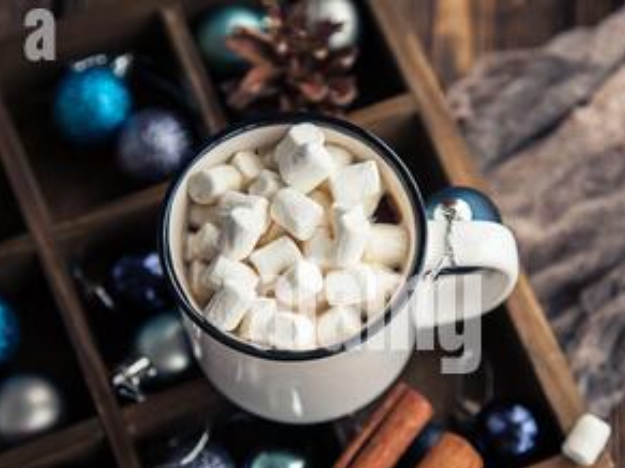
need distance the pile of marshmallow located at (293, 243) to the hot chocolate in mug located at (383, 333)
(A) 99 mm (B) 48 mm
=> B
would the pile of marshmallow located at (293, 243) be more than 100 mm across
(A) Yes (B) No
=> B
80 mm: is the teal bauble located at (91, 106) wider than that?
(A) No (B) Yes
=> A
width of the hot chocolate in mug located at (383, 333)?
(A) 210 mm (B) 123 mm
=> B
What's the camera's distance to the teal bauble located at (91, 106)?
(A) 2727 mm (B) 831 mm (C) 1506 mm
=> B
